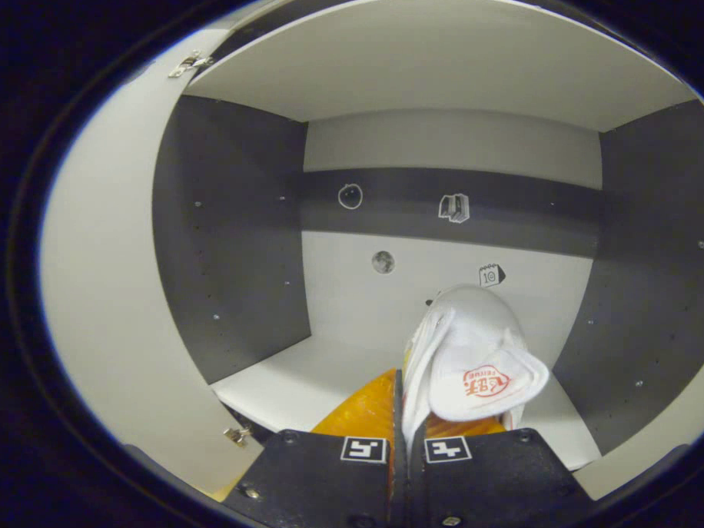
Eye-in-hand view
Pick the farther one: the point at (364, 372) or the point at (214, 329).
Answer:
The point at (364, 372)
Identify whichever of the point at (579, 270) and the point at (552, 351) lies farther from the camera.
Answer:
The point at (552, 351)
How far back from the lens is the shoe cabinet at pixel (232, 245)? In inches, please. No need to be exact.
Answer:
Roughly 12 inches
